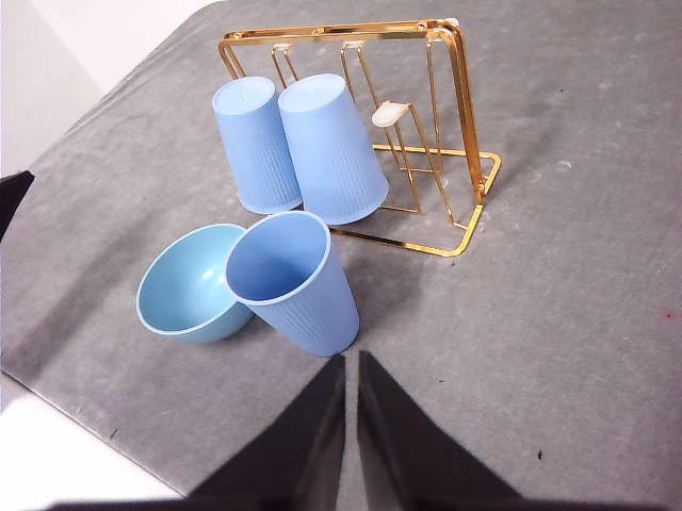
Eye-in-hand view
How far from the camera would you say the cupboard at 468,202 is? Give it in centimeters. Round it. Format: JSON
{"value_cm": 45}
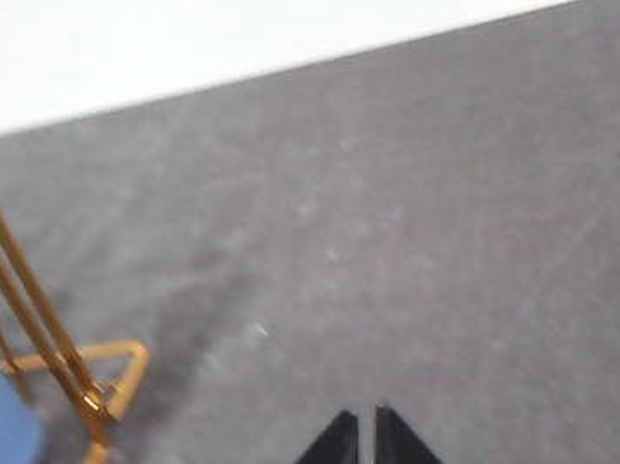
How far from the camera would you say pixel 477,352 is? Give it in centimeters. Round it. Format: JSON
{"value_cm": 32}
